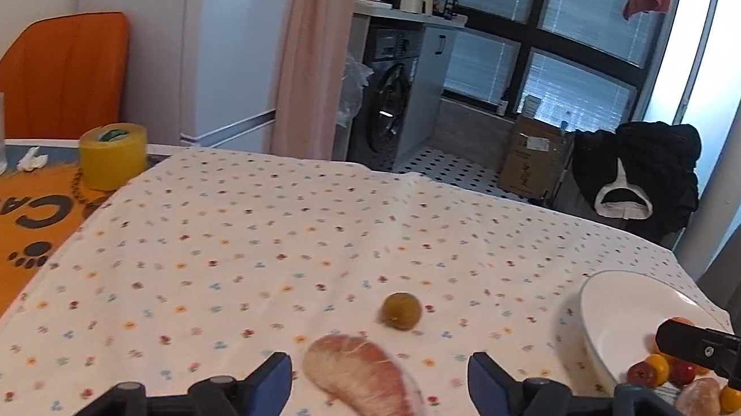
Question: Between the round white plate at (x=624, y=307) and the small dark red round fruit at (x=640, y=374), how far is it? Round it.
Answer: Roughly 9 cm.

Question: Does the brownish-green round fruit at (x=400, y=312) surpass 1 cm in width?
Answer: yes

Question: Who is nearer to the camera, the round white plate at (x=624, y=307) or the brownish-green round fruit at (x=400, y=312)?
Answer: The brownish-green round fruit is the nearer one.

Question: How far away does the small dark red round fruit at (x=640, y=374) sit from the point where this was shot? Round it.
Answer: Somewhere near 27 cm.

